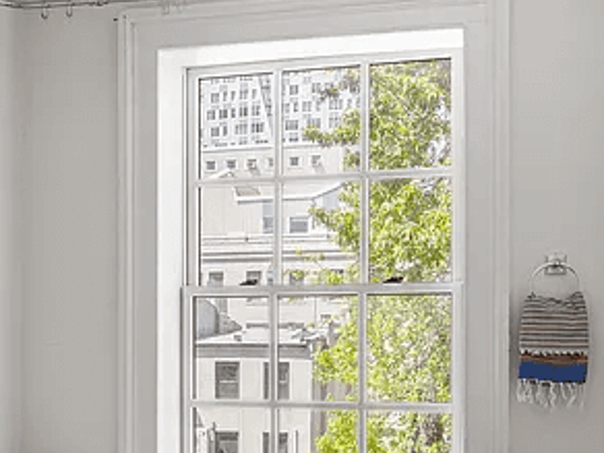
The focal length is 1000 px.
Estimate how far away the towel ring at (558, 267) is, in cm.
314.1
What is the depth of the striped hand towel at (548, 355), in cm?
307.4
